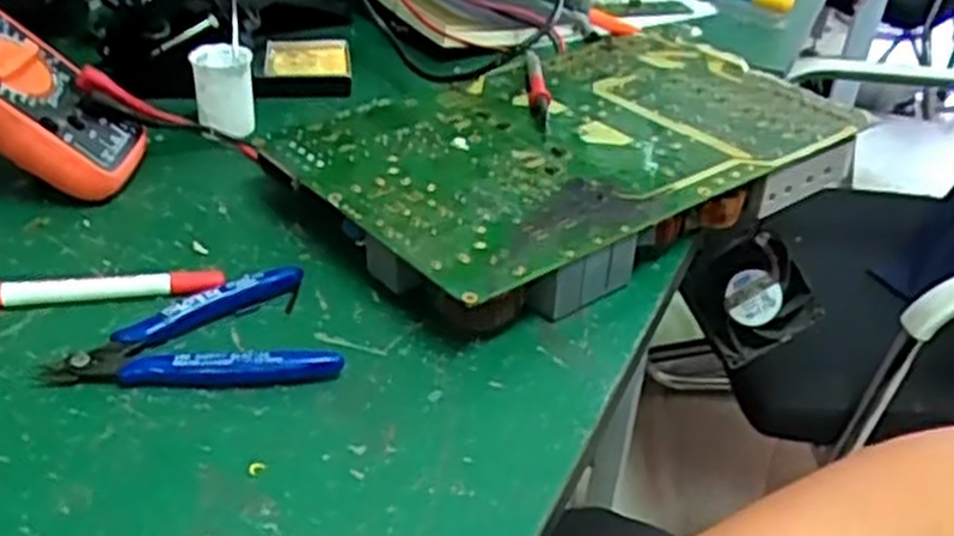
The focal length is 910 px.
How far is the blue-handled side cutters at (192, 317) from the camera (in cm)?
41.0
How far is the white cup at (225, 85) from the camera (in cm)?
56.6
